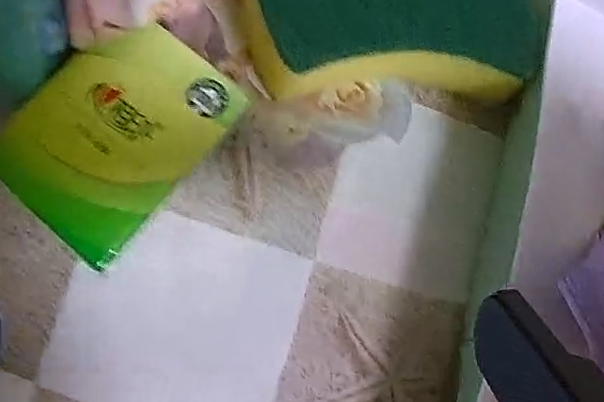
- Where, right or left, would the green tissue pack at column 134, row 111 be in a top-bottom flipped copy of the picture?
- left
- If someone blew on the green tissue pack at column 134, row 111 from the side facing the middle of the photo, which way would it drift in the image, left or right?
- left
